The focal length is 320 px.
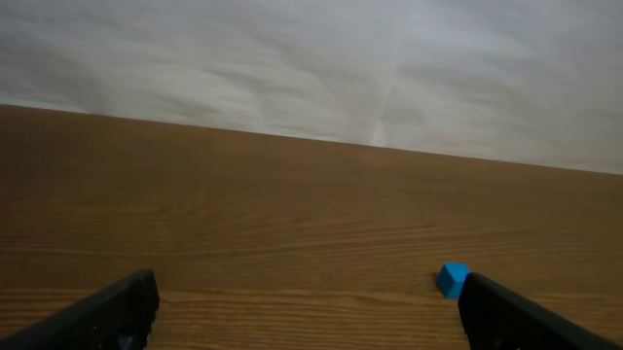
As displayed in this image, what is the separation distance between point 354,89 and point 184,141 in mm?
333

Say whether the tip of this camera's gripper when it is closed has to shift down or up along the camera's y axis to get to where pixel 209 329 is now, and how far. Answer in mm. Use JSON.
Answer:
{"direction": "down", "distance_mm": 93}

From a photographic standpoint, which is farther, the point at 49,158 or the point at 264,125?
the point at 264,125

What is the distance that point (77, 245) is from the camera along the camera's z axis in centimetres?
31.4

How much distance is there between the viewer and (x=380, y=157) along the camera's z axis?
0.636 m

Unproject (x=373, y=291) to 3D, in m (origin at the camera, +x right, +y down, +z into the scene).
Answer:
(0.072, 0.121, 0.331)

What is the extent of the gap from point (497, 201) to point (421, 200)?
16.2 centimetres

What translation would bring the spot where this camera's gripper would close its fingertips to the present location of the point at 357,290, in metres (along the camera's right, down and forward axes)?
(0.055, 0.084, 0.232)

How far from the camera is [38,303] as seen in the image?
0.255 m

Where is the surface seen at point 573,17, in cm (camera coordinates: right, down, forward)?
(50.4, -29.6, 58.6)

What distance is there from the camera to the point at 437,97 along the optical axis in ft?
2.114

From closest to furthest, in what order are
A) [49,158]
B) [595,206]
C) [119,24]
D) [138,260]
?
[138,260] < [49,158] < [119,24] < [595,206]

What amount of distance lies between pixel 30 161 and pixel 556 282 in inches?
27.73

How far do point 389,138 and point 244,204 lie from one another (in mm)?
390

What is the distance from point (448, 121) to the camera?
0.675m

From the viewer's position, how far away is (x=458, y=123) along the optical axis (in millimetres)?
681

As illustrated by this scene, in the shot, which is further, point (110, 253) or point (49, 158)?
point (49, 158)

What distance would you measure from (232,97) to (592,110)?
78.7 cm

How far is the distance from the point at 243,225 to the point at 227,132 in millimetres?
278

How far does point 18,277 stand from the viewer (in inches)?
10.75

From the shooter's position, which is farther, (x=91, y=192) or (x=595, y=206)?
(x=595, y=206)

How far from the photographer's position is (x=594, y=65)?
0.641 meters

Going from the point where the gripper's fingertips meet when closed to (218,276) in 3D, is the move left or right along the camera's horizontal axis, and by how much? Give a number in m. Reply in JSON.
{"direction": "left", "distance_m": 0.085}

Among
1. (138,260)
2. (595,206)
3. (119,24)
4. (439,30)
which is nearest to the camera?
(138,260)

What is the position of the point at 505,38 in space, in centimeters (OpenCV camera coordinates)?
(38.3, -26.1, 59.4)

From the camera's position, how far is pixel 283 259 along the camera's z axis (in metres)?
0.349

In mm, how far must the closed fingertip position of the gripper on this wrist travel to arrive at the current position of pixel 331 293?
239
